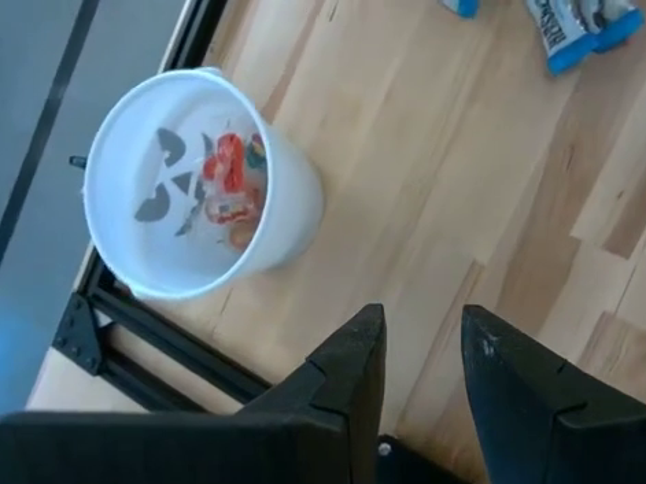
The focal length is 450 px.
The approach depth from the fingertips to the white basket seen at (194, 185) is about 27.8 cm.
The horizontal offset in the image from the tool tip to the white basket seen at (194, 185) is 17.6 cm left.
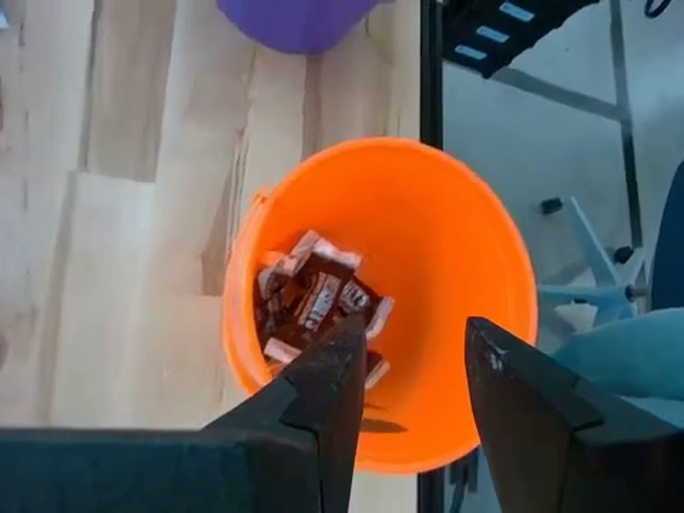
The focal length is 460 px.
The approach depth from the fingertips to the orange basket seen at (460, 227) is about 14.0 cm.
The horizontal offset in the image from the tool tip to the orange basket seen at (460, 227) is 3.3 cm right.
